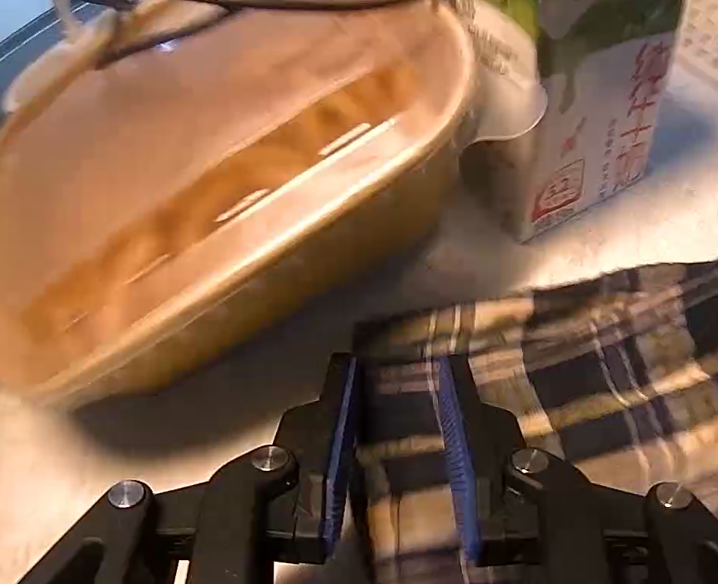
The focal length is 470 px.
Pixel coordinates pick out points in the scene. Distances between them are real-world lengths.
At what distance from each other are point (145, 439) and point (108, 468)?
20mm

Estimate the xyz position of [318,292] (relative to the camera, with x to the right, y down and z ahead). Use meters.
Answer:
(-0.013, 0.000, 0.147)

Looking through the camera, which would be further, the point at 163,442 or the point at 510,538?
the point at 163,442

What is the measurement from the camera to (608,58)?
0.371ft

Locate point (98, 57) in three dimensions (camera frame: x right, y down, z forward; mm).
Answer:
(-97, -81, 137)

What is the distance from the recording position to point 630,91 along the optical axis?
12.7 cm

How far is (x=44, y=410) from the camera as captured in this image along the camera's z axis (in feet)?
0.532

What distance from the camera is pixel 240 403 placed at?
0.496 feet

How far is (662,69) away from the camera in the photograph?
0.407 feet

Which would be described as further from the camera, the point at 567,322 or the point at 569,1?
the point at 567,322

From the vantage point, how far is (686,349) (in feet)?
0.387

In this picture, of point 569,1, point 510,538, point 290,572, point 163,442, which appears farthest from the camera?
point 163,442

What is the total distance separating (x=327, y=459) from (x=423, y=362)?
54mm

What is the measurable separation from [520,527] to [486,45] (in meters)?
0.111

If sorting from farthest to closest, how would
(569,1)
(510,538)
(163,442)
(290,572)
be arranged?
(163,442) > (290,572) > (569,1) > (510,538)

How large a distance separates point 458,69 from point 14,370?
15.1 cm

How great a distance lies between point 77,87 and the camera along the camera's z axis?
0.443 feet

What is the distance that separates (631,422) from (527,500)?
0.201 ft

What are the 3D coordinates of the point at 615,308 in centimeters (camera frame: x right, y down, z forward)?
(7.7, 0.6, 12.9)

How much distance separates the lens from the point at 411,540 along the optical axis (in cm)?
10.9

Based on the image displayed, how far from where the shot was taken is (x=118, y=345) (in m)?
0.108
